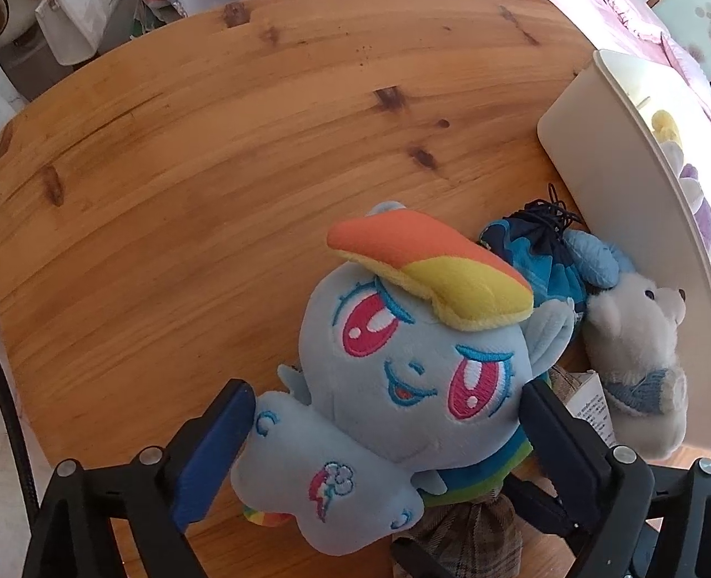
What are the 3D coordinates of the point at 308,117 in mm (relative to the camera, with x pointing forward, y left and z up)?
(175, 28, 96)

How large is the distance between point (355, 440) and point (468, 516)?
0.264 feet

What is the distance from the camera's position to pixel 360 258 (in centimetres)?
9.9

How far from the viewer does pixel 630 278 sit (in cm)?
14.6

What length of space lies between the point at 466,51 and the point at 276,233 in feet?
0.690

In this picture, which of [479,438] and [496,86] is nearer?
[479,438]

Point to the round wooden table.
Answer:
(215,168)

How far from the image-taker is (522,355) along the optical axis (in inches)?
3.71

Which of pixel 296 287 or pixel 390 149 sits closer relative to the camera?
pixel 296 287

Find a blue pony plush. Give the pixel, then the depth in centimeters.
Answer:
(409, 362), 9.1 centimeters

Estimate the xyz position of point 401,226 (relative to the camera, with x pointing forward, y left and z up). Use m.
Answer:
(0.099, -0.014, 0.018)

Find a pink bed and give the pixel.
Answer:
(604, 1)

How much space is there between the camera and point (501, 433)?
0.091m

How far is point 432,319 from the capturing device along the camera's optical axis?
93 mm

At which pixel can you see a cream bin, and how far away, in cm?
(631, 184), 14.5 cm

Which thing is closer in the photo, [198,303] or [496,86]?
[198,303]

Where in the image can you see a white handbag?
(81, 1)

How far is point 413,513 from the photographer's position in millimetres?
92

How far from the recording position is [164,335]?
141mm

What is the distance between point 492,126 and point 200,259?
7.78 inches

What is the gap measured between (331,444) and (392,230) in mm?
66

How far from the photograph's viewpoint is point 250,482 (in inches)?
3.77
